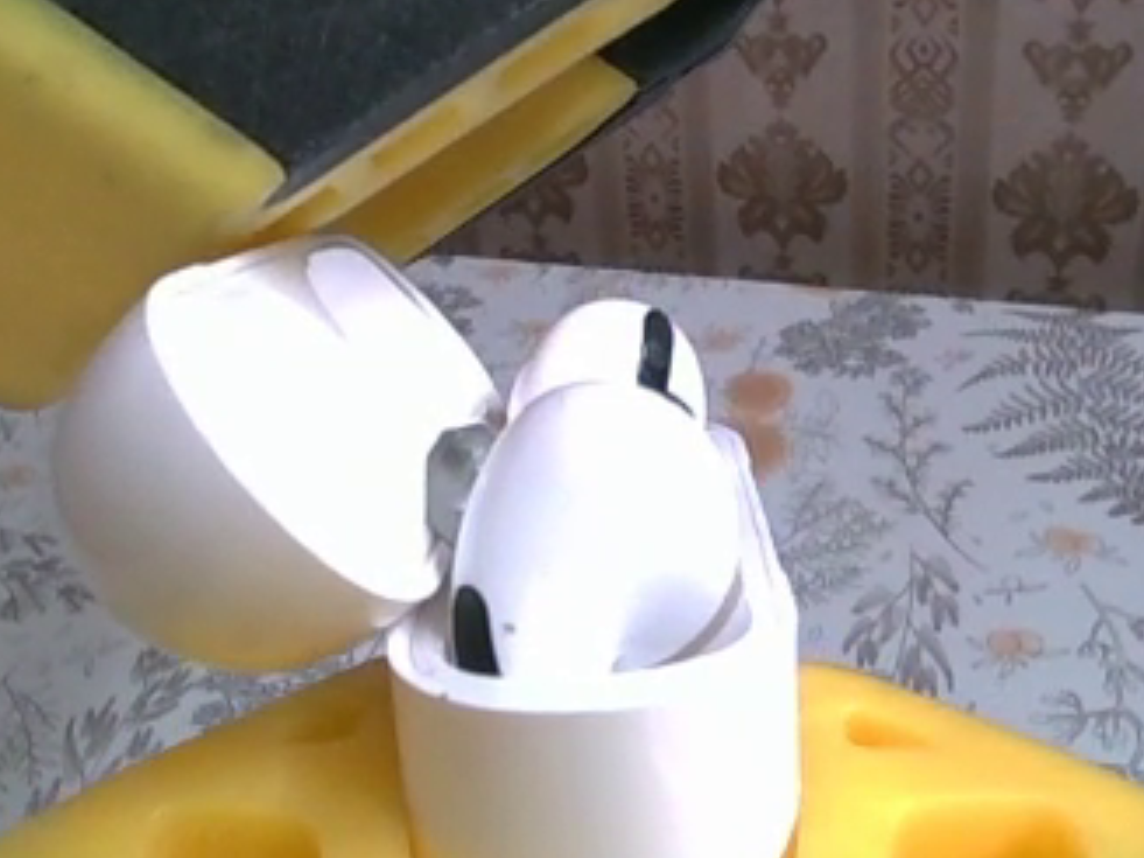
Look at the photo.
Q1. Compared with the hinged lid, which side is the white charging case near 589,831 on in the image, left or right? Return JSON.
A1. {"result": "right"}

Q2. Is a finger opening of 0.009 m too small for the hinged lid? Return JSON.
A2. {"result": true}

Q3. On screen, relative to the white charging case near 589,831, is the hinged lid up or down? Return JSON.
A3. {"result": "up"}

